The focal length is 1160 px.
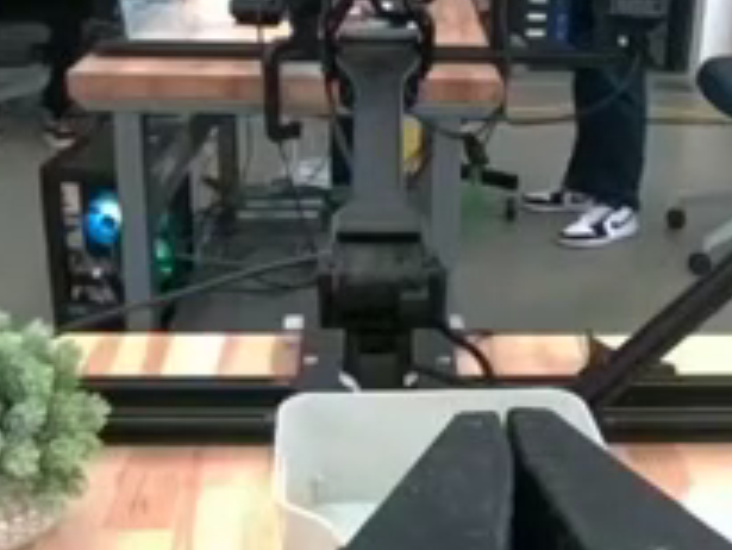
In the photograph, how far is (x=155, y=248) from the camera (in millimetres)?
2474

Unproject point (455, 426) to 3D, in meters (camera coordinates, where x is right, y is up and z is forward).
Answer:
(0.008, -0.013, 0.102)

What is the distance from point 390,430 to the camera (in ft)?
2.46

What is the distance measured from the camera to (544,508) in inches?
3.34

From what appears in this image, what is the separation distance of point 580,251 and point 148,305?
62.38 inches

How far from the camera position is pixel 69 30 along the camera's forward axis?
4.45 meters

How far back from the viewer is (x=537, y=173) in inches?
160.31

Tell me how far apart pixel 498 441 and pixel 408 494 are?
0.01 m

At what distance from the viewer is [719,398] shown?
0.88 m

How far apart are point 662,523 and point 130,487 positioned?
2.465ft

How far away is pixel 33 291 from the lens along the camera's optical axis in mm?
3322

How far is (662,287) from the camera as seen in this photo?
3.23m

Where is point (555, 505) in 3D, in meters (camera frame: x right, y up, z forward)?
(0.014, -0.017, 0.084)

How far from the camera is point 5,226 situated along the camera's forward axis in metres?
3.83

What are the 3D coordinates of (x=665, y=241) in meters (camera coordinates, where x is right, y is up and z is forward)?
(0.931, 0.105, 3.553)
